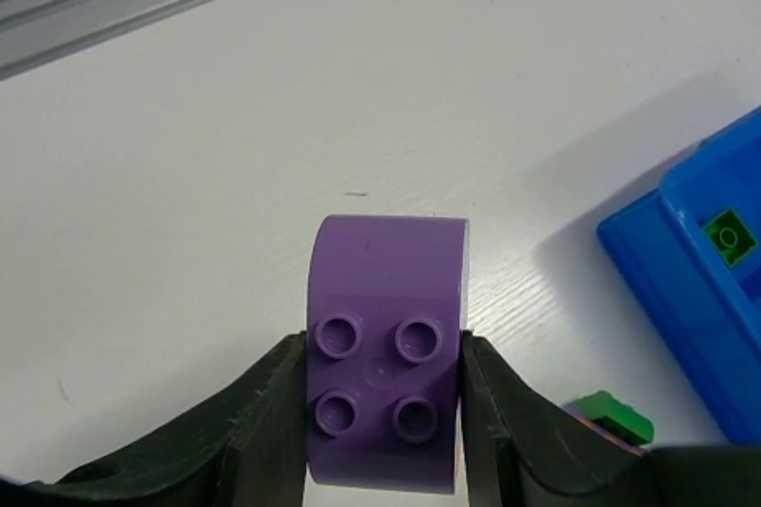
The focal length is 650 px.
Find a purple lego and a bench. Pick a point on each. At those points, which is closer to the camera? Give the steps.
Purple lego: pixel (387, 285), depth ≈ 13.1 cm
Bench: pixel (129, 203), depth ≈ 36.4 cm
Depths: 13.1 < 36.4
Closer to the camera: purple lego
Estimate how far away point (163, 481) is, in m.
0.07
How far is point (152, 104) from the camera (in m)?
0.38
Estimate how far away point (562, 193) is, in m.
0.43
